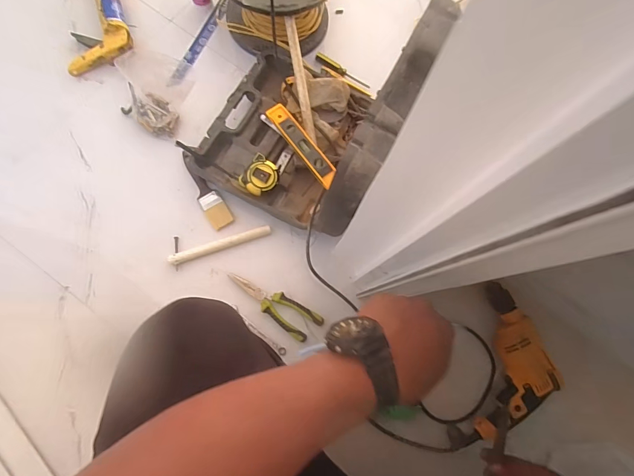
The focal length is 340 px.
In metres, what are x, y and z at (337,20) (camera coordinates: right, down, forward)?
(0.054, -0.575, 0.906)

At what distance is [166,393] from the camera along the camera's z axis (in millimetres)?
293

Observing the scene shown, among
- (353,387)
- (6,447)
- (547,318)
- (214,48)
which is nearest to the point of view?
(353,387)

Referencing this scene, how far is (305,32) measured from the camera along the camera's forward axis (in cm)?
84.7

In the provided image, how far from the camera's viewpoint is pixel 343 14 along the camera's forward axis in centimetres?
89.9

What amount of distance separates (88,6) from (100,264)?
0.67 meters

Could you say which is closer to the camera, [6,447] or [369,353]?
[369,353]

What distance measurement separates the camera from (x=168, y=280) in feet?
2.21

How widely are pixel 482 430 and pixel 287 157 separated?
26.62 inches

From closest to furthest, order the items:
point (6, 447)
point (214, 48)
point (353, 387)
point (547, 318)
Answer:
point (353, 387) → point (6, 447) → point (547, 318) → point (214, 48)

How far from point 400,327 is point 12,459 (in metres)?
0.68

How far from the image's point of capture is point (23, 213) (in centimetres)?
70.3

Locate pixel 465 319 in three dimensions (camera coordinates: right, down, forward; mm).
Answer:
(330, 181, 757)

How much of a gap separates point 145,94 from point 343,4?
54.8 cm

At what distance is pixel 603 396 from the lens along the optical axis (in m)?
0.75

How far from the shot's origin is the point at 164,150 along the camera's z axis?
746mm

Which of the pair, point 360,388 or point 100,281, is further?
point 100,281

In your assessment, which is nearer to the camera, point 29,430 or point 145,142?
point 29,430

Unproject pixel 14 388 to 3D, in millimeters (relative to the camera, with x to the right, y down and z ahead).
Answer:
(-572, 285, 646)

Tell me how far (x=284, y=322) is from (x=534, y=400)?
512 mm

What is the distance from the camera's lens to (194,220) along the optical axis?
0.72 meters

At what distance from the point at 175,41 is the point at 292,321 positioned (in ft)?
2.40

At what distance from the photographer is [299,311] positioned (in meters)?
0.67
